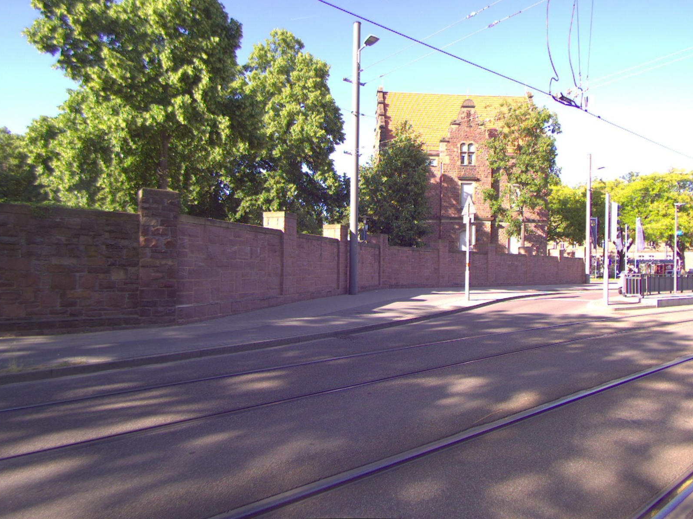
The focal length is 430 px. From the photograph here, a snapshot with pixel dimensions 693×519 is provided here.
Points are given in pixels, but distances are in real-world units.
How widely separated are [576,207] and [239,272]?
6397cm

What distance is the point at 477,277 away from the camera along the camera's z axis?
88.0 feet

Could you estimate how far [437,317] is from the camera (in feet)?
38.4

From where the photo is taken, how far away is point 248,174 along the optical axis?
39.6m

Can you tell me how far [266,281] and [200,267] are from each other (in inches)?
105

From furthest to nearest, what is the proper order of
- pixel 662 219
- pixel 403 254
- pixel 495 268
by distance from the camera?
pixel 662 219, pixel 495 268, pixel 403 254

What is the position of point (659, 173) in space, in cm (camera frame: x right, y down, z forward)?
(3514, -934, 4706)

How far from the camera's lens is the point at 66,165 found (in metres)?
14.8

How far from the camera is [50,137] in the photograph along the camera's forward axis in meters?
16.0

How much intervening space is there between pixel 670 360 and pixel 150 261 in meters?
9.66

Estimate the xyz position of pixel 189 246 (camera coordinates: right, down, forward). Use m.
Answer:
(-3.49, -0.27, 9.56)

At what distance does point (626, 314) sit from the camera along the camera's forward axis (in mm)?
12939

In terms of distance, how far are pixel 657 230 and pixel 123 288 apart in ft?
176

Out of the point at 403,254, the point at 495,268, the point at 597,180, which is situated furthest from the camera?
the point at 597,180

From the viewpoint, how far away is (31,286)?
7974 millimetres

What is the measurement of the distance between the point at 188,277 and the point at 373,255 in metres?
12.0

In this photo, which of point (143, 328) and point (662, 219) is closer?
point (143, 328)

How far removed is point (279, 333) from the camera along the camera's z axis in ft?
27.4

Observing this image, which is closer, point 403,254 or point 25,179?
point 403,254

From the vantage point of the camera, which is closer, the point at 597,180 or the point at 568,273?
the point at 568,273

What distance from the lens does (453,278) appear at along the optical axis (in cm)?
2524

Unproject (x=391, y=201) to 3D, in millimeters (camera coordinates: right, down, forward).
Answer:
(2785, -3428, 26317)

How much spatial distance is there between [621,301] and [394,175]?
15.6 meters
